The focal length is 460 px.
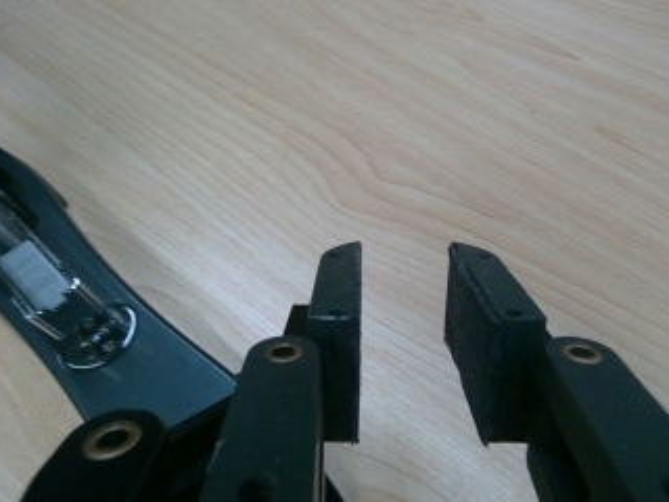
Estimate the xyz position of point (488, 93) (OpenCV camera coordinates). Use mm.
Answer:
(91, -94, 262)

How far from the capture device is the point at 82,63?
0.979 ft

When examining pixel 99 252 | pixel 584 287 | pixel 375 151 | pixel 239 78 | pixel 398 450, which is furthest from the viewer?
pixel 239 78

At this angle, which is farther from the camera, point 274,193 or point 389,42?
point 389,42

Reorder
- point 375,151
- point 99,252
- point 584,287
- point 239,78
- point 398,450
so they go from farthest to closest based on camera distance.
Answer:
point 239,78 > point 375,151 > point 99,252 > point 584,287 > point 398,450

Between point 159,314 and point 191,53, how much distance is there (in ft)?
0.634

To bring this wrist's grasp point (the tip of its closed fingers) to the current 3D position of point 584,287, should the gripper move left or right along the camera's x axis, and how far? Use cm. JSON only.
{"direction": "right", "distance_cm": 9.2}

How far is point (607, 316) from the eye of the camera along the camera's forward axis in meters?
0.181

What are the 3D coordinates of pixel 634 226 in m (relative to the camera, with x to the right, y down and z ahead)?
(0.142, -0.011, 0.205)

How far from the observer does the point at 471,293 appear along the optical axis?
8.5 cm

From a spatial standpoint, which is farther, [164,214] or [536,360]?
[164,214]

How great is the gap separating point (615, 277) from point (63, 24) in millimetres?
376

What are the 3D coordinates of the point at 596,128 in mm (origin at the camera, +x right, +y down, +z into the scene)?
(146, -68, 241)

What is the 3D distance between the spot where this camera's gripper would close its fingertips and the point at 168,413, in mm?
101

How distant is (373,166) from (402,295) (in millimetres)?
76

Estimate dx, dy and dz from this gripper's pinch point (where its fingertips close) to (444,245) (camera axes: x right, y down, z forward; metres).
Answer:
(0.034, -0.009, 0.095)

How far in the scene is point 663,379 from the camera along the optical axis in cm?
16.6

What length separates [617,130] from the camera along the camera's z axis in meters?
0.240

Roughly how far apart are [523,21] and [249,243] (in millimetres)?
243

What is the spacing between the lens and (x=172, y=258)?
21.2 cm

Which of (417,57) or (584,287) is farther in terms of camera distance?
(417,57)

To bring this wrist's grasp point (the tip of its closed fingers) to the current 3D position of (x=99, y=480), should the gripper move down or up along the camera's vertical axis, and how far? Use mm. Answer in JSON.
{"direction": "down", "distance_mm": 20}

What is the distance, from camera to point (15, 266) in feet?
0.535

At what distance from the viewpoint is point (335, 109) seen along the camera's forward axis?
0.261 m

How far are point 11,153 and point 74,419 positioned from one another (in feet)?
0.526

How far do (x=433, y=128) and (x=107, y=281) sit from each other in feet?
0.579

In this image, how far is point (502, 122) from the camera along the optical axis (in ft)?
0.813
